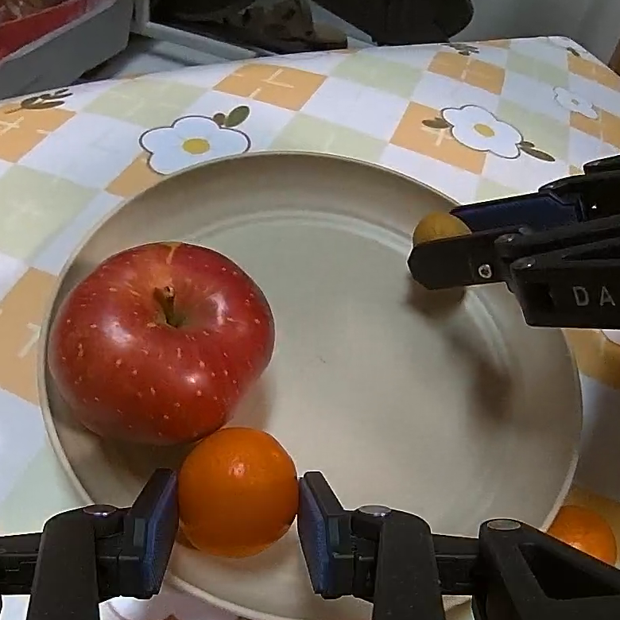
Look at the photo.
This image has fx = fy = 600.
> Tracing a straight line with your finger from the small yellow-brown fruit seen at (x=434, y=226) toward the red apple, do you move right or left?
left
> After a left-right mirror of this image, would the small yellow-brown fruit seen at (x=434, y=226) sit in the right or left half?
left
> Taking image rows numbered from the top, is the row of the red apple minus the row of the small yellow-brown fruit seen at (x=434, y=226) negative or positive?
positive
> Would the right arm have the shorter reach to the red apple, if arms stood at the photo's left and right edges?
no
